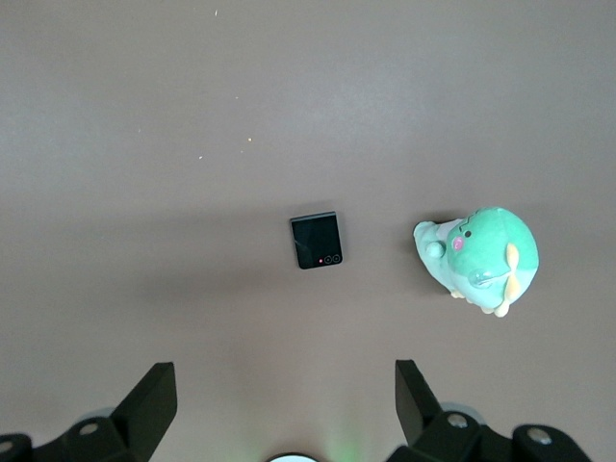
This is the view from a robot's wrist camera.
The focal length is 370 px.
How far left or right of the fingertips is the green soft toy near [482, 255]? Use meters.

Right 0.212 m.

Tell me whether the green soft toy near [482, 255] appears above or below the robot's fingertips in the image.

Above.

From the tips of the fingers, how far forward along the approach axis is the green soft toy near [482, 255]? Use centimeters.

26.5 cm.

